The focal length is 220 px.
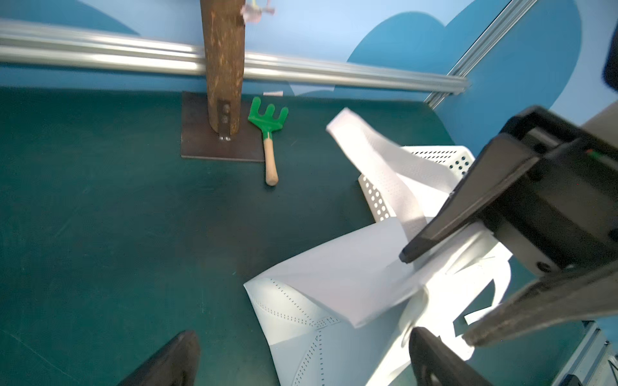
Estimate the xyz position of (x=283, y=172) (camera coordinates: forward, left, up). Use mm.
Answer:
(392, 39, 55)

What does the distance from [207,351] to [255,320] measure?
0.202 ft

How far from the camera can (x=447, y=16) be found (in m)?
0.517

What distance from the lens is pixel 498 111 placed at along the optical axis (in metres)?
0.630

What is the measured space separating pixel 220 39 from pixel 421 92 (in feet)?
2.050

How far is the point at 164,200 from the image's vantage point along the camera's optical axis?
305mm

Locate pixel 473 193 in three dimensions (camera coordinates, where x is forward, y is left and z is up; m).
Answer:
(0.116, -0.090, 0.006)

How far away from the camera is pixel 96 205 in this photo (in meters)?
0.276

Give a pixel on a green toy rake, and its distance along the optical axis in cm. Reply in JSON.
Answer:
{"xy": [267, 123], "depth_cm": 41.1}

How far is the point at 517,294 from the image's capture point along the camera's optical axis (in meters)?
0.123

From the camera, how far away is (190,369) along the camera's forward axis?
0.089 metres

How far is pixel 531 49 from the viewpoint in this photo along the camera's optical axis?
0.555 meters

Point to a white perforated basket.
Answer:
(447, 160)

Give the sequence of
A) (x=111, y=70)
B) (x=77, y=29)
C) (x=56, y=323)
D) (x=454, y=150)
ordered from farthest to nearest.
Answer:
(x=454, y=150)
(x=111, y=70)
(x=77, y=29)
(x=56, y=323)

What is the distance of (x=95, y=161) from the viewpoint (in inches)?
11.66

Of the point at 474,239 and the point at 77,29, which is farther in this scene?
the point at 77,29

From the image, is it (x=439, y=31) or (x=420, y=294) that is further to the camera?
(x=439, y=31)

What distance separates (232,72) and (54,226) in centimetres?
27.5

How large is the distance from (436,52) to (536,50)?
0.753 ft

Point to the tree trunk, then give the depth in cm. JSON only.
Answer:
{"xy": [224, 67], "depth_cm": 28.1}
